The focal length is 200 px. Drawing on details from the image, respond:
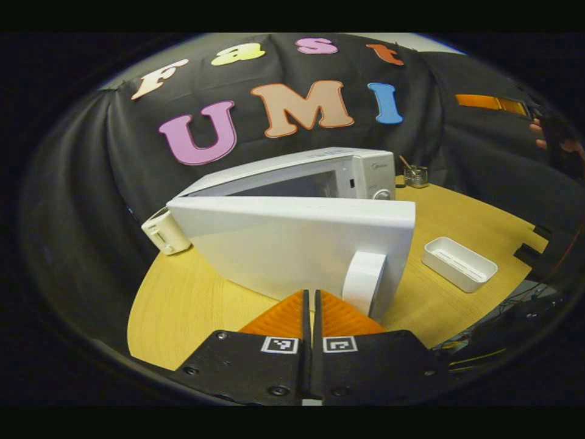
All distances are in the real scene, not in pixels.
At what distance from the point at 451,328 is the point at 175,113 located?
96.9 centimetres

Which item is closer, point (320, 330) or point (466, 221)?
point (320, 330)

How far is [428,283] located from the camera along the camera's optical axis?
26.9 cm

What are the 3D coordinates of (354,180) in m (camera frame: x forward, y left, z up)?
(0.361, -0.120, 0.087)

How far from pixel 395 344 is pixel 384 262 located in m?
0.076

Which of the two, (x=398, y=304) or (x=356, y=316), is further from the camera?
(x=398, y=304)

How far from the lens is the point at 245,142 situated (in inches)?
25.27

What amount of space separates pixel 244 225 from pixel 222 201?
0.133ft

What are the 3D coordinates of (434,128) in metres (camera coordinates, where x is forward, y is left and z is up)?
(0.589, -0.603, 0.458)

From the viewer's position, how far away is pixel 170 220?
50.0 cm

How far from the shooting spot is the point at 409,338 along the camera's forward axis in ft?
0.194

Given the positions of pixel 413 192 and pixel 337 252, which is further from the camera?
pixel 413 192

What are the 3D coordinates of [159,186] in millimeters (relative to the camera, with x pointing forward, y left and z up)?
(625, 527, 148)

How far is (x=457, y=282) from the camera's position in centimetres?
23.1

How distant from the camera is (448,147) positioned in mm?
602

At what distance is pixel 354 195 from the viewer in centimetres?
37.6

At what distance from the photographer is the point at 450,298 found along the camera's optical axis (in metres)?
0.220

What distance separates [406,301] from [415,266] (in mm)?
96

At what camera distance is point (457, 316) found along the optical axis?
0.598ft

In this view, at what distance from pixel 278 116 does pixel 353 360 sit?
0.748 metres

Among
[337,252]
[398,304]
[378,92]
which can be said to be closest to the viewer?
[337,252]

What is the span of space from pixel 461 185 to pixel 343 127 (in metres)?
0.653

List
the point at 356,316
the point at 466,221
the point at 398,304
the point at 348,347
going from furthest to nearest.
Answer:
the point at 466,221, the point at 398,304, the point at 356,316, the point at 348,347
